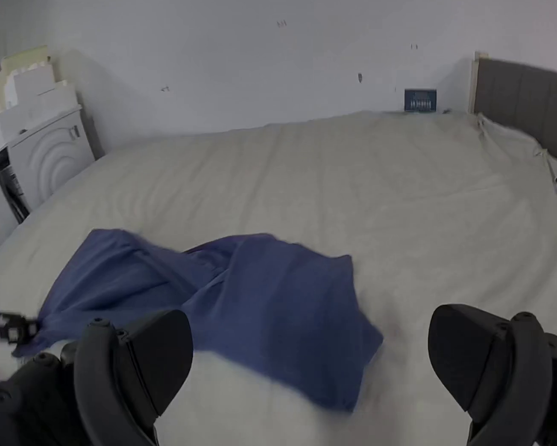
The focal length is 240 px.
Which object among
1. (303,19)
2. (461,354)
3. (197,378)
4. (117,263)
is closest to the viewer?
(461,354)

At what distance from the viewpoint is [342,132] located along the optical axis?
79.4 centimetres

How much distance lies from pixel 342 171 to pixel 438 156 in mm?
279

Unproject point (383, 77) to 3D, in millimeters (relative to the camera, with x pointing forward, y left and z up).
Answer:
(905, -472, 669)

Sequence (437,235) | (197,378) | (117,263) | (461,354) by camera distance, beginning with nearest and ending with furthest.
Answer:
(461,354), (197,378), (437,235), (117,263)

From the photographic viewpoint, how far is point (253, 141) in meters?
0.858

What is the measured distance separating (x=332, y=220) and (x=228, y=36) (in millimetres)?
1010

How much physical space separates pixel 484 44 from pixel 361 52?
69.1cm

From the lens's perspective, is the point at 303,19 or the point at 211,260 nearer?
the point at 211,260

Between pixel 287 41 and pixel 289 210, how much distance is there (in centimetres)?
86.9

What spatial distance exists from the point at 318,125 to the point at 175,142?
2.143ft

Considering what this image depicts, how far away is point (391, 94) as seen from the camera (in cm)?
94.6

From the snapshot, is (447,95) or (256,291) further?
(447,95)

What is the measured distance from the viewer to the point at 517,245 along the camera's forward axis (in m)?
0.271

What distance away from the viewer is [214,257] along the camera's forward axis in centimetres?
38.1

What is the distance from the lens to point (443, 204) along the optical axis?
1.295 feet

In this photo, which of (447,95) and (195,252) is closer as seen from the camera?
(195,252)

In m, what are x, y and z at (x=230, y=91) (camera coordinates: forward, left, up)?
(1.043, 0.249, 0.621)

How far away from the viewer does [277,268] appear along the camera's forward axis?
0.329m

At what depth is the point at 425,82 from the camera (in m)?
0.875

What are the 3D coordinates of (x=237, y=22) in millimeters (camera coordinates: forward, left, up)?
(836, 224, 888)

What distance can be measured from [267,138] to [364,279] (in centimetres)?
69.3

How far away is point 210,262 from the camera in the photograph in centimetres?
37.5
